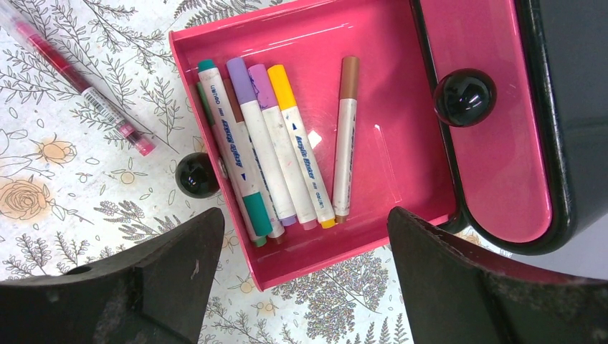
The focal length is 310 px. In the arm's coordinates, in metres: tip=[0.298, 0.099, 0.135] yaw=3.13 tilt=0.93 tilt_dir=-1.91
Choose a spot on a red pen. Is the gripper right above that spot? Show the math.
Red pen: pixel (19, 28)
Going straight down, the gripper lands at: (265, 200)
Offset right in the picture ≈ -0.150 m
Offset up in the picture ≈ 0.116 m
Picture right, in the arm's axes = (cos(yaw), sin(yaw)) = (cos(3.13), sin(3.13)) = (-1.000, 0.012)
Picture up, in the arm's axes = (-sin(yaw), cos(yaw)) = (-0.012, -1.000)
Move = offset right · picture right + offset up · picture up = -0.150 · (-1.000, 0.012) + 0.116 · (-0.012, -1.000) = (0.149, -0.118) m
New position = tip + move = (0.298, 0.099) + (0.149, -0.118) = (0.447, -0.019) m
Distance to move = √(0.149² + (-0.118)²) = 0.190 m
Lined up (within 0.02 m)? 0.190 ≥ 0.02, so no
